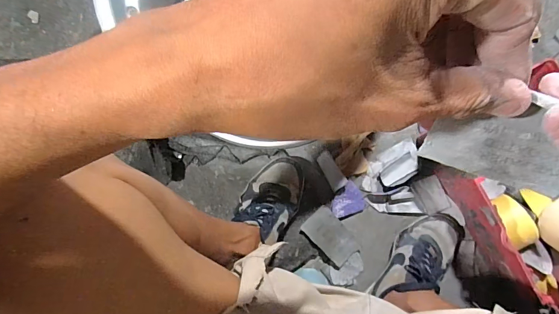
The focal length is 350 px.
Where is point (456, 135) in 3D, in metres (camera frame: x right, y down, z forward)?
(0.084, -0.010, 0.164)

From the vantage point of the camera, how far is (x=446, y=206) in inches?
26.05

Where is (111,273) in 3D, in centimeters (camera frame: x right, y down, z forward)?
(-12.0, 8.4, 24.8)

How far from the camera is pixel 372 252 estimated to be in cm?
67.8

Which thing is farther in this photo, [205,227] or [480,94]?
[205,227]

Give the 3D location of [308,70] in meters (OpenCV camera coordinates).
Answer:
(0.008, -0.025, 0.099)

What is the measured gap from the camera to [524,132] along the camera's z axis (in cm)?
15.8

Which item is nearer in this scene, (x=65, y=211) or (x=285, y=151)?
(x=65, y=211)

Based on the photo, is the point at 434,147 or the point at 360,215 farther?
the point at 360,215

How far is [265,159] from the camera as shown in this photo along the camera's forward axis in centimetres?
67.8

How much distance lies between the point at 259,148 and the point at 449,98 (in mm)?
563

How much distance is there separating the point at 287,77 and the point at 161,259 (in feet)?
0.711

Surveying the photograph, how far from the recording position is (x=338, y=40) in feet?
0.313

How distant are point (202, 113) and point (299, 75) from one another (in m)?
0.031

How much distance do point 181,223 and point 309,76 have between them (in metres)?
0.279

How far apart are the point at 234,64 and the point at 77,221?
175 mm

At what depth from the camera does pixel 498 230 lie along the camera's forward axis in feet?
1.684

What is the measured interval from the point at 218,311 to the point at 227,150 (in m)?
0.394

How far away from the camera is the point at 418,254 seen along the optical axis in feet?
1.952

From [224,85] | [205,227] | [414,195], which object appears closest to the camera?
[224,85]

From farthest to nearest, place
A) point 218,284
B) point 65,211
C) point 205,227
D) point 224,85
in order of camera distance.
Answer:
point 205,227 > point 218,284 > point 65,211 > point 224,85

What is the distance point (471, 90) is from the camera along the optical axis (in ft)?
0.420

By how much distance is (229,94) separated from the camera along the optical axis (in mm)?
103
